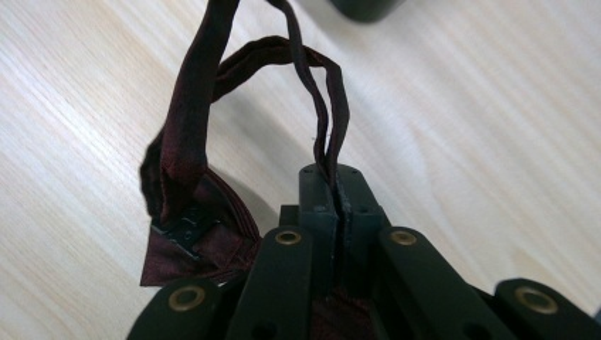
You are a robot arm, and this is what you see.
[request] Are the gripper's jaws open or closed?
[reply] Closed on the strap
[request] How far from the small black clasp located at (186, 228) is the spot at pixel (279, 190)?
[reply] 4.7 cm
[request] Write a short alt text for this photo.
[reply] A black gripper pinches a dark maroon fabric strap above a pale wood-grain surface.
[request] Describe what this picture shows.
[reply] A black robotic gripper seen from above holds a looped strap of dark reddish fabric with a small black fastener, over a light wood-grain surface with part of a dark object at the top edge.
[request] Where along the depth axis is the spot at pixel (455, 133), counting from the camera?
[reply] 16.2 cm
